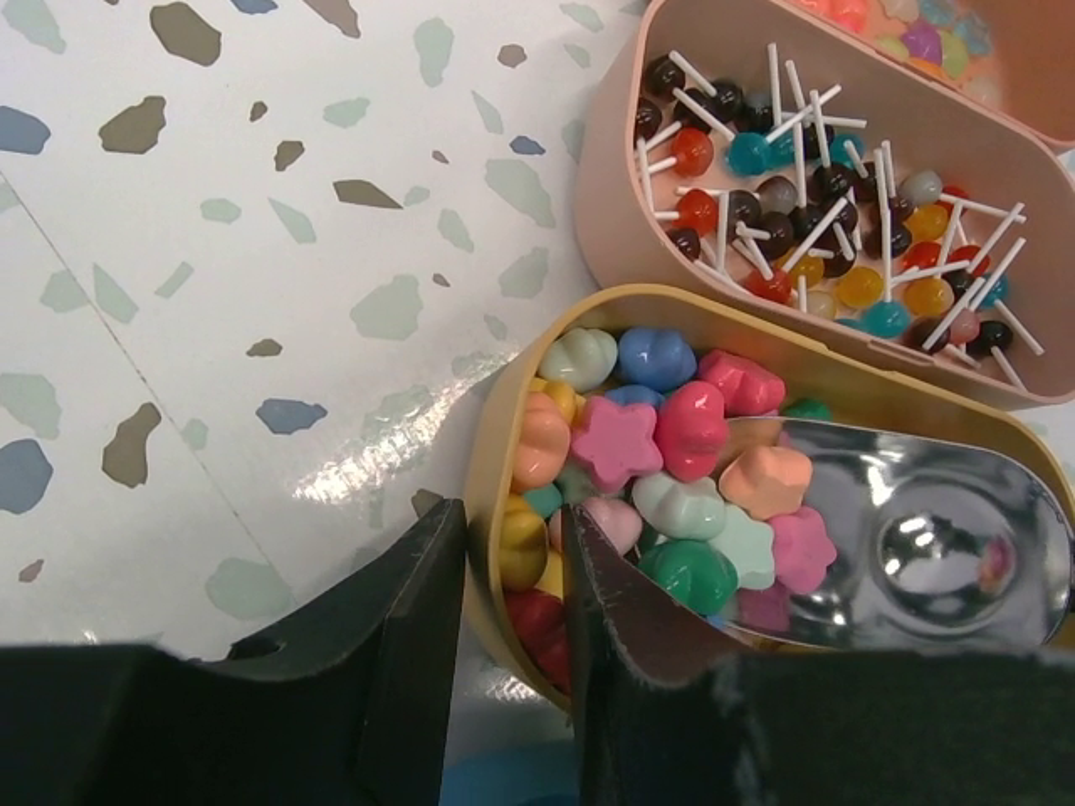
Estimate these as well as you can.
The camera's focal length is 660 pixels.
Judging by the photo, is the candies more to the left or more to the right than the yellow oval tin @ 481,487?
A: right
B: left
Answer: A: right
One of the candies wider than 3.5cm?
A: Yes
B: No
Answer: B: No
